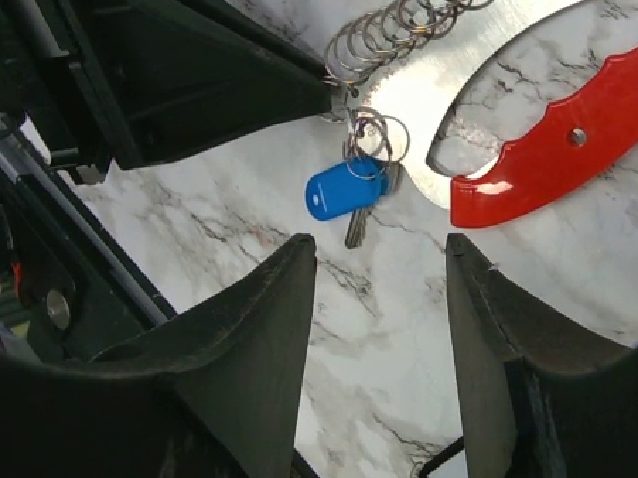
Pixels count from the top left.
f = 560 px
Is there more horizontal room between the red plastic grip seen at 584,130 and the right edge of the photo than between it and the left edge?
no
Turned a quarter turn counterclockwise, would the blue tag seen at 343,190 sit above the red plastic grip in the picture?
no
